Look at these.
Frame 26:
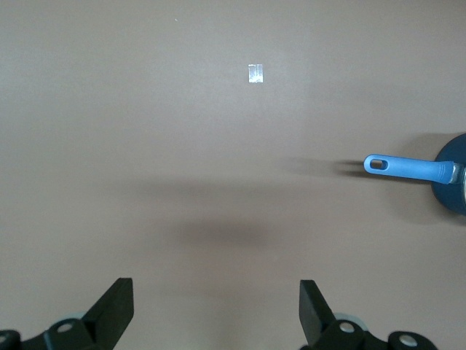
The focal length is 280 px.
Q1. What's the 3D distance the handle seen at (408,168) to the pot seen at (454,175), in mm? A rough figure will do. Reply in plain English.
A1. A straight line from the handle seen at (408,168) to the pot seen at (454,175) would be 88 millimetres long.

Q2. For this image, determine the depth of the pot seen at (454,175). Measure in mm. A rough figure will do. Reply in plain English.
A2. The image puts the pot seen at (454,175) at a depth of 462 millimetres.

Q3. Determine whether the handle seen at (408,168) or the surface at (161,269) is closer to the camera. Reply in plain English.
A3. Of the handle seen at (408,168) and the surface at (161,269), the shallower in depth is the handle seen at (408,168).

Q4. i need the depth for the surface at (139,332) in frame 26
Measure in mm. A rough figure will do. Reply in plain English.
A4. The depth of the surface at (139,332) in frame 26 is 581 millimetres.

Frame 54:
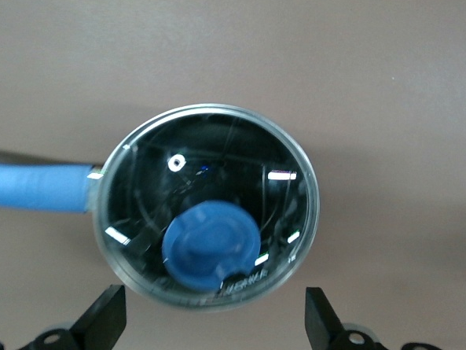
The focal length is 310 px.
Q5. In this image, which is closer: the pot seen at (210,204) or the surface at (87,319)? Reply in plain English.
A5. When the pot seen at (210,204) and the surface at (87,319) are compared by distance to the camera, the closer is the surface at (87,319).

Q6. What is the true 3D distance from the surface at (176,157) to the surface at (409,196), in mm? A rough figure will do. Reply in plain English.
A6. In the real scene, the surface at (176,157) and the surface at (409,196) are separated by 280 millimetres, point to point.

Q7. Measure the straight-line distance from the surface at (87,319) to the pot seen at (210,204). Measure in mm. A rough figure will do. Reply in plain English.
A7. Straight-line distance, the surface at (87,319) to the pot seen at (210,204): 109 millimetres.

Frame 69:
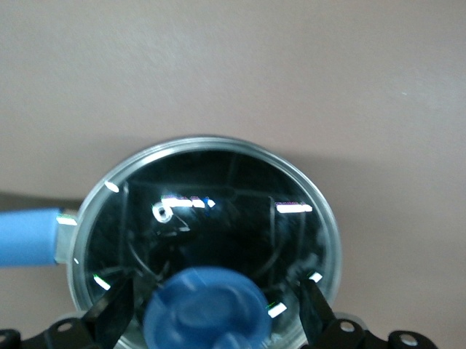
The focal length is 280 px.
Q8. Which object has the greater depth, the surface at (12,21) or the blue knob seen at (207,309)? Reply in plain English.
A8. In terms of distance to the camera, between the surface at (12,21) and the blue knob seen at (207,309) the larger belongs to the surface at (12,21).

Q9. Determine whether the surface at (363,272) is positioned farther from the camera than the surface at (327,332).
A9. yes

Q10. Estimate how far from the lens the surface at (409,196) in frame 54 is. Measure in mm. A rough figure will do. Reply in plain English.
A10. The distance from the camera to the surface at (409,196) in frame 54 is 352 millimetres.

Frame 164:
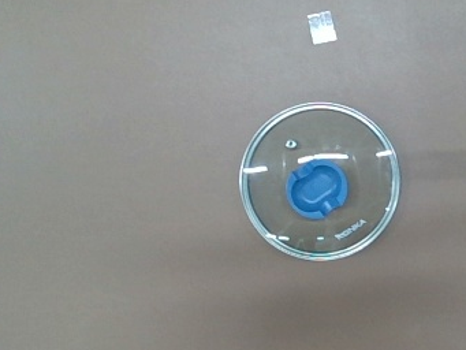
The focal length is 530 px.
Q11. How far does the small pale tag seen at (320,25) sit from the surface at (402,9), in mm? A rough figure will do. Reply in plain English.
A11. The 3D distance between the surface at (402,9) and the small pale tag seen at (320,25) comes to 86 millimetres.

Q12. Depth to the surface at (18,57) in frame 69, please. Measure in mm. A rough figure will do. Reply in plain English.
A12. The scene depth at the surface at (18,57) in frame 69 is 220 millimetres.

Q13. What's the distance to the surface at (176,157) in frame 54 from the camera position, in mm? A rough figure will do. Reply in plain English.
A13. From the look of it, the surface at (176,157) in frame 54 is 230 millimetres from the camera.

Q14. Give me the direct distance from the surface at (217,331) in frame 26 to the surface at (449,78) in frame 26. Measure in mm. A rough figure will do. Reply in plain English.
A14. distance from the surface at (217,331) in frame 26 to the surface at (449,78) in frame 26 is roughly 653 millimetres

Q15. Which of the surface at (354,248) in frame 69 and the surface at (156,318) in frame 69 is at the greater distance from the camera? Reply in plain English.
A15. Between the surface at (354,248) in frame 69 and the surface at (156,318) in frame 69, the greater distance from the camera belongs to the surface at (354,248) in frame 69.

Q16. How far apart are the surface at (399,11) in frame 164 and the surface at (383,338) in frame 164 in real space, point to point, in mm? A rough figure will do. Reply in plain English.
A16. The surface at (399,11) in frame 164 and the surface at (383,338) in frame 164 are 355 millimetres apart.

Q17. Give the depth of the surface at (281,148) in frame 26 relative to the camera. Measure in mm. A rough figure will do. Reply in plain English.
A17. The surface at (281,148) in frame 26 lies at roughly 514 millimetres from the camera.

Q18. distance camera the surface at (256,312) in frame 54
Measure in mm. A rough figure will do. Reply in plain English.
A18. The scene depth at the surface at (256,312) in frame 54 is 373 millimetres.

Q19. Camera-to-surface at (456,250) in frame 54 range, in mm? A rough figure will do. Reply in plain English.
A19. The scene depth at the surface at (456,250) in frame 54 is 379 millimetres.

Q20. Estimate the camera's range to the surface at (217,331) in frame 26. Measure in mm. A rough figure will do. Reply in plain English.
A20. The z-distance from the camera to the surface at (217,331) in frame 26 is 583 millimetres.

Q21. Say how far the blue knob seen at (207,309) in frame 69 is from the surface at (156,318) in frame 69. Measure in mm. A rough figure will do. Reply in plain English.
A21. The distance separating the blue knob seen at (207,309) in frame 69 and the surface at (156,318) in frame 69 is roughly 26 millimetres.

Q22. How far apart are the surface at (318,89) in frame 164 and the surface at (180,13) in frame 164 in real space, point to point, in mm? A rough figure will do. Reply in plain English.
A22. The Euclidean distance from the surface at (318,89) in frame 164 to the surface at (180,13) in frame 164 measures 165 millimetres.

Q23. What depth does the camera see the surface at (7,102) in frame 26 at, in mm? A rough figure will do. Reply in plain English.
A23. The surface at (7,102) in frame 26 has a depth from the camera of 489 millimetres.

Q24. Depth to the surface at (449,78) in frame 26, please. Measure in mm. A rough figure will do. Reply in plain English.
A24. The distance between the lens and the surface at (449,78) in frame 26 is 497 millimetres.

